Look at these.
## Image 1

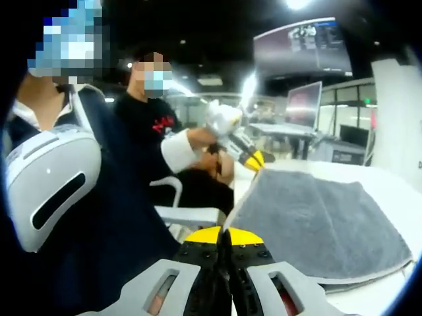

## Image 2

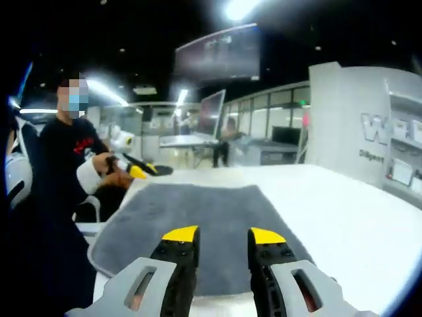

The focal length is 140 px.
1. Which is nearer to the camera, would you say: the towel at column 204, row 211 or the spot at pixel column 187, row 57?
The towel at column 204, row 211.
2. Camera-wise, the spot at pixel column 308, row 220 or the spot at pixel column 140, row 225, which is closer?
The spot at pixel column 140, row 225.
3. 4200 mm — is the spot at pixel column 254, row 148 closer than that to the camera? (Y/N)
Y.
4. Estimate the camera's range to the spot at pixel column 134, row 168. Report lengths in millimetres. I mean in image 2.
347 mm.
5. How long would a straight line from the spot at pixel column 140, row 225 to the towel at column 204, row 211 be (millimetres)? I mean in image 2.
143 mm.
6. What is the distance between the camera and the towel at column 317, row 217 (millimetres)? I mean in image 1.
191 mm.
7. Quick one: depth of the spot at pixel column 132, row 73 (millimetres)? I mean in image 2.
2385 mm.
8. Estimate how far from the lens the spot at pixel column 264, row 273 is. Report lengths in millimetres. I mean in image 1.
49 mm.
